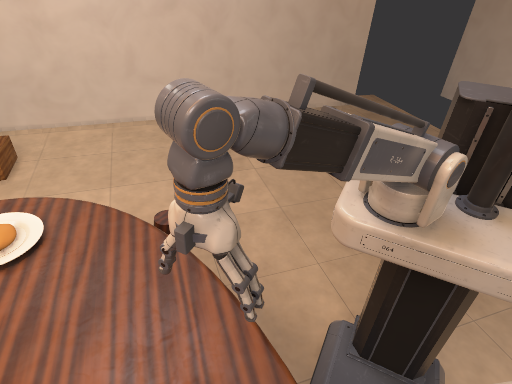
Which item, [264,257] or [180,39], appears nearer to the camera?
[264,257]

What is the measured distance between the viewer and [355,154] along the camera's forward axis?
0.45 meters

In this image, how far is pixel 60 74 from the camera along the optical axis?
3.28 meters

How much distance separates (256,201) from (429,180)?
1994 millimetres

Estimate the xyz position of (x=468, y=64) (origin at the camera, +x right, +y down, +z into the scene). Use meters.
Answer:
(3.096, -1.858, 4.733)

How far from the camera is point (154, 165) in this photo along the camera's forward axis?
296.6 centimetres

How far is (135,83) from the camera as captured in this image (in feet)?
11.66

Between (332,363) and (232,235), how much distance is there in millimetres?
1146

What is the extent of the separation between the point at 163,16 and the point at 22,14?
4.055 ft

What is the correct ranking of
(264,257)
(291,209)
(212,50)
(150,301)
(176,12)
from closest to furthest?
1. (150,301)
2. (264,257)
3. (291,209)
4. (176,12)
5. (212,50)

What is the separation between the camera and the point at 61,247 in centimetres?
97.3

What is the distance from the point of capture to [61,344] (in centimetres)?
72.8

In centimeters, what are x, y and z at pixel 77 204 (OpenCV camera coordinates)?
(-63.1, 4.4, 114.8)

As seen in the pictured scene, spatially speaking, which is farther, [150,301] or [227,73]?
[227,73]

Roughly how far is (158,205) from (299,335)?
4.649ft

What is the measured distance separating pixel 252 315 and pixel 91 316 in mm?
561

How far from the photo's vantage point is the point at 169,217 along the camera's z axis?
388 mm

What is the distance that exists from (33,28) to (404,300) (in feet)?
12.17

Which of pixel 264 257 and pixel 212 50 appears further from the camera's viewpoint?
pixel 212 50

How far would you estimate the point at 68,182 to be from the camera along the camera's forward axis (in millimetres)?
2670

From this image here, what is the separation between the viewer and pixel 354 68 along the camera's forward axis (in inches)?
171.07

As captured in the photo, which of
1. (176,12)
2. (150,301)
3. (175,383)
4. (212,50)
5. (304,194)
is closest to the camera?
(175,383)

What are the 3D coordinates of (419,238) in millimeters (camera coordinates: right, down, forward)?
(335, 95, 667)
